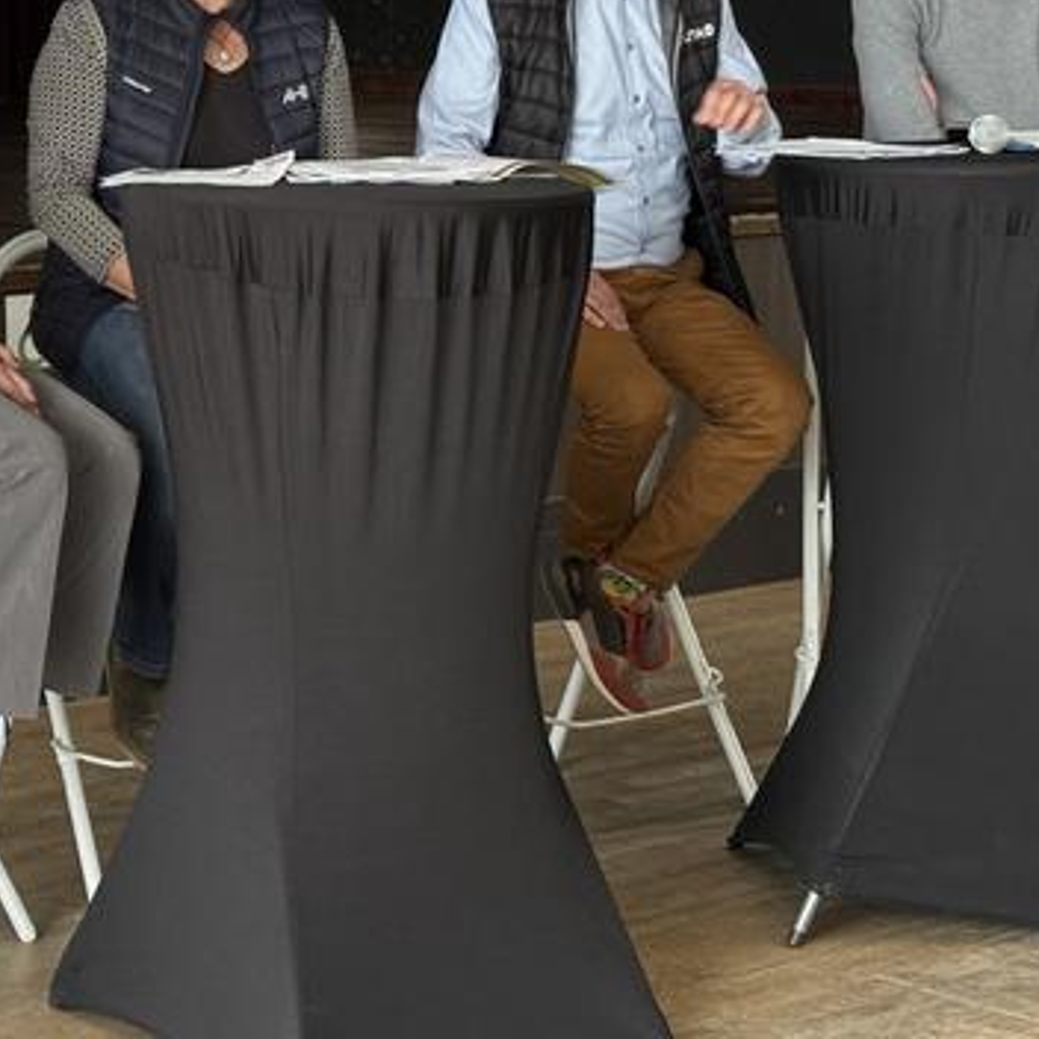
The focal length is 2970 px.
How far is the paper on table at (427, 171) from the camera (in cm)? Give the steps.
Edge pixels: (289, 169), (601, 173)
Physical size ≈ 32.6 cm
Apparent size = √((601 − 289)² + (173 − 169)²) = 312 px
Depth = focal length × physical size / apparent size = 2970 × 32.6 / 312 = 310.3 cm
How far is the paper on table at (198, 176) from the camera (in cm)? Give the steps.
Edge pixels: (102, 185), (296, 165)
Physical size ≈ 20.0 cm
Apparent size = √((296 − 102)² + (185 − 165)²) = 195 px
Depth = focal length × physical size / apparent size = 2970 × 20.0 / 195 = 304.6 cm
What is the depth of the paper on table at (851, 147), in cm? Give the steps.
Edge pixels: (742, 146), (970, 150)
Physical size ≈ 27.0 cm
Apparent size = √((970 − 742)² + (150 − 146)²) = 228 px
Depth = focal length × physical size / apparent size = 2970 × 27.0 / 228 = 351.7 cm
